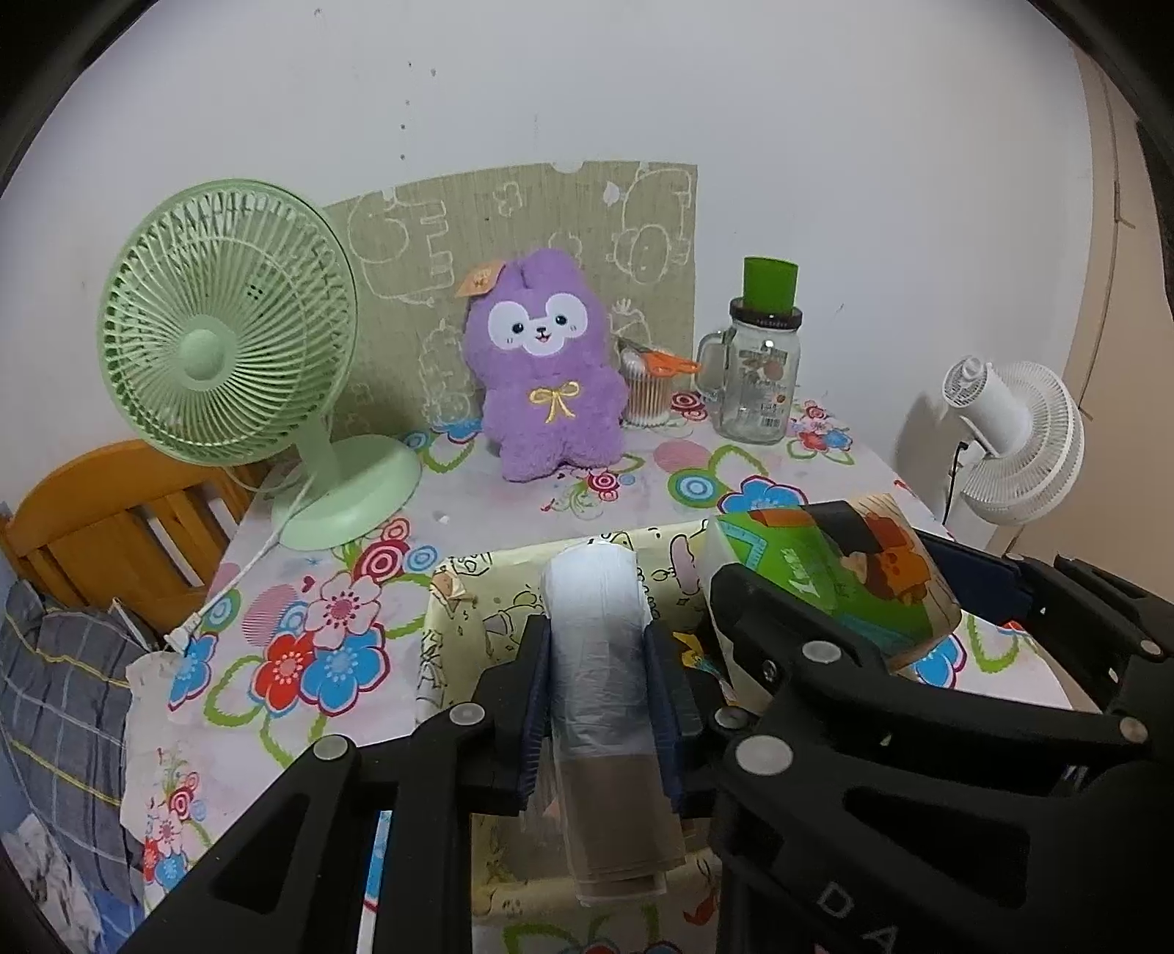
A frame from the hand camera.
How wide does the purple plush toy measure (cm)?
The estimated width of the purple plush toy is 11.9 cm.

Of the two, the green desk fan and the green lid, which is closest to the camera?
Of the green desk fan and the green lid, the one in front from the camera's view is the green desk fan.

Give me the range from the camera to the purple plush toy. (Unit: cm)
Relative to the camera, the purple plush toy sits at a depth of 37.6 cm.

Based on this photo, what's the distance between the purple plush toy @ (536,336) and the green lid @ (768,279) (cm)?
distance from the purple plush toy @ (536,336) to the green lid @ (768,279) is roughly 21.9 cm

